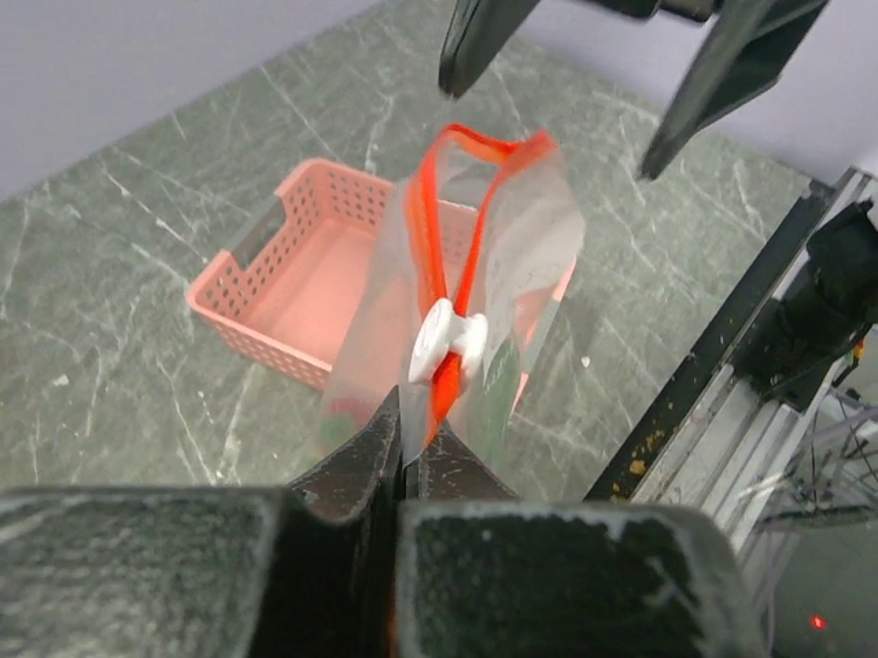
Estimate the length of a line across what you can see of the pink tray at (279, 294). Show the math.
Real size ≈ 21.2 cm
Edge pixels: (248, 356), (330, 161)
Size in the image = √((330 − 248)² + (356 − 161)²) = 212 px
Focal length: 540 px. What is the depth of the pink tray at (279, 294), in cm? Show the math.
Distance from the camera = focal length × real size ÷ size in the image = 540 × 21.2 ÷ 212 = 54.0 cm
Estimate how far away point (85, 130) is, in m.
0.650
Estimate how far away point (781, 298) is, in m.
0.561
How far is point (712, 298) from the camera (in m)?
0.573
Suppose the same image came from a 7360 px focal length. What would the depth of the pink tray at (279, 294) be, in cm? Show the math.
Distance from the camera = focal length × real size ÷ size in the image = 7360 × 21.2 ÷ 212 = 736.0 cm
